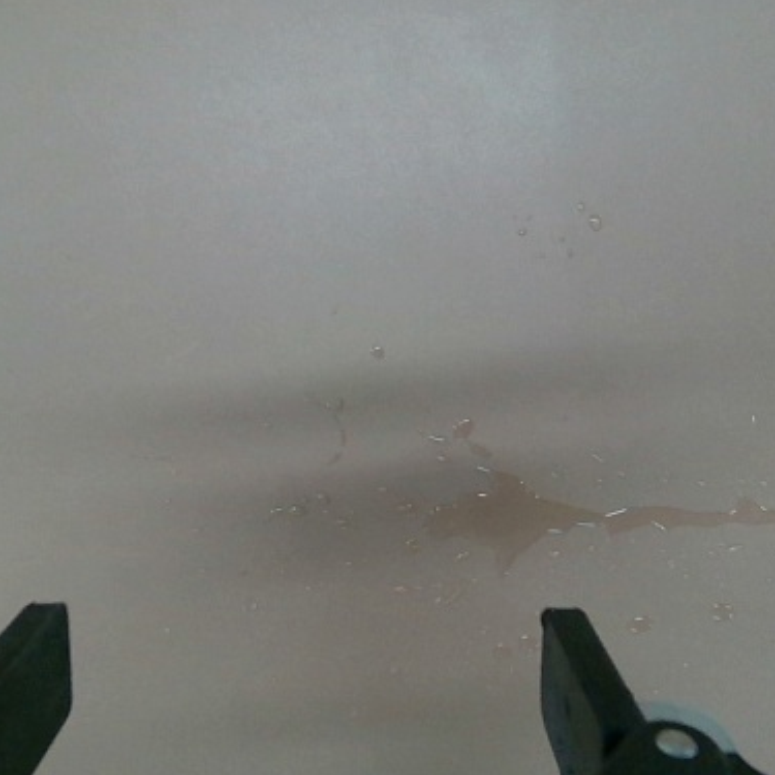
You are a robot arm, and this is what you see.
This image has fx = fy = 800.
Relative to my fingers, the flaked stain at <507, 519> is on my right.
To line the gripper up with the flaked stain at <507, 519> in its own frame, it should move 4.2 in right and 3.8 in down.
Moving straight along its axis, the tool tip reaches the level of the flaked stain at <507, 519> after 13.8 in.
